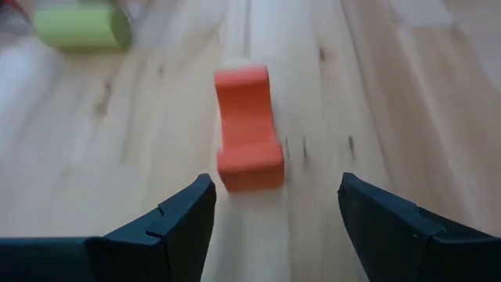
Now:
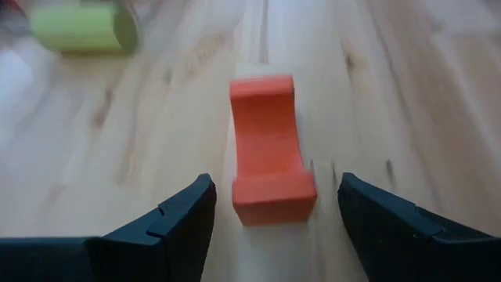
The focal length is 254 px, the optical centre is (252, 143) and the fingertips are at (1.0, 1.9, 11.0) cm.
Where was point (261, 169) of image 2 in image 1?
[242, 144]
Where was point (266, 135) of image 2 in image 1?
[246, 117]
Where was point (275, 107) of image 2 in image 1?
[253, 93]
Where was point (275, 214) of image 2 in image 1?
[254, 181]
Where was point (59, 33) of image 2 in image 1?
[61, 32]
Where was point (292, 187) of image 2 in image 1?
[266, 155]
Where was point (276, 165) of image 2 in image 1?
[254, 141]
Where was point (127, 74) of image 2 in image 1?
[124, 68]
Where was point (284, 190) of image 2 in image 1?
[259, 158]
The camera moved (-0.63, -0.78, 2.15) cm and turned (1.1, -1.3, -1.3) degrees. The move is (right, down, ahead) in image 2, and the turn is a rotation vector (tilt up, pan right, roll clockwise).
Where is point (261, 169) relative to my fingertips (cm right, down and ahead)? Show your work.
Match in image 1: (242, 144)
Lens distortion: small
Without the rotation = (242, 144) rotated by (-1.1, 1.3, 1.3) degrees = (248, 149)
Shift in y = 149 − 169 = -20 px
Pixels from centre = 149 − 143 = 6 px
Depth = (focal length × move down − pixels from centre × move ahead) / shift = (254 × (-0.78) − 6 × 2.15) / (-20) = (-198.12 − 12.9) / (-20) = -211.02 / (-20) = 10.6 cm
Right of the camera = (x − centre x) × depth / focal length = (261 − 252) × 10.6 / 254 = 0.4 cm
Down from the camera = (y − centre y) × depth / focal length = (169 − 143) × 10.6 / 254 = 1.1 cm
Offset = (right, down, depth) − fingertips = (0.4, 1.1, 10.6) − (1.0, 1.9, 11.0) = (-0.6, -0.8, -0.4) cm
Between the fingers? yes
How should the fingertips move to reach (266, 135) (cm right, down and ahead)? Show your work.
Match in image 1: (246, 117)
Lens distortion: small
Without the rotation = (246, 117) rotated by (-1.1, 1.3, 1.3) degrees = (252, 122)
Shift in x = 252 − 266 = -14 px
Pixels from centre = 252 − 252 = 0 px
Depth = (focal length × move right − pixels from centre × move ahead) / shift = (254 × (-0.63) − 0 × 2.15) / (-14) = (-160.02 − 0) / (-14) = -160.02 / (-14) = 11.4 cm
Right of the camera = (x − centre x) × depth / focal length = (266 − 252) × 11.4 / 254 = 0.6 cm
Down from the camera = (y − centre y) × depth / focal length = (135 − 143) × 11.4 / 254 = -0.4 cm
Offset = (right, down, depth) − fingertips = (0.6, -0.4, 11.4) − (1.0, 1.9, 11.0) = (-0.4, -2.3, 0.4) cm
Between the fingers? no
